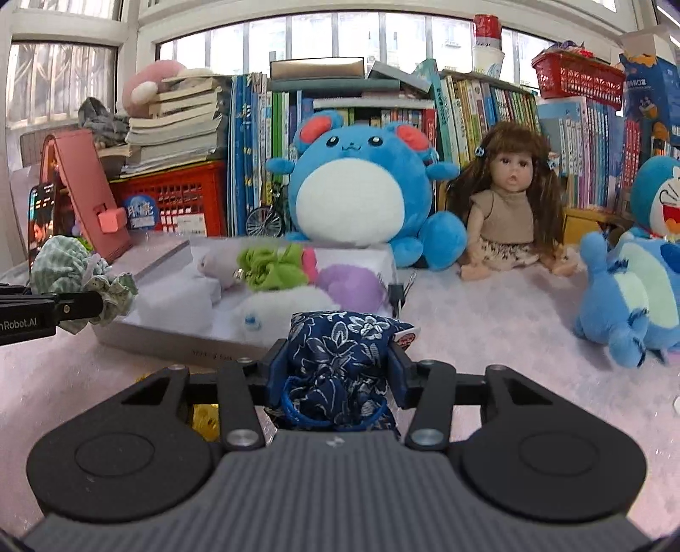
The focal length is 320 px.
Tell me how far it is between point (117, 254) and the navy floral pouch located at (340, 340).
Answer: 51.3 cm.
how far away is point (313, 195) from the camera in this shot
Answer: 40.5 cm.
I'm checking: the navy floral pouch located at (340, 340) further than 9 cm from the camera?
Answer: Yes.
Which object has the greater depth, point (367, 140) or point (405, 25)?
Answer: Point (405, 25).
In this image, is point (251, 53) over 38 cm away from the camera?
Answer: Yes.
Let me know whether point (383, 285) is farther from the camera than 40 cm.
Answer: No.
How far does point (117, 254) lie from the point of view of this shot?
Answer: 46.3 cm.
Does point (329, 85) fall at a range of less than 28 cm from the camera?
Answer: No.
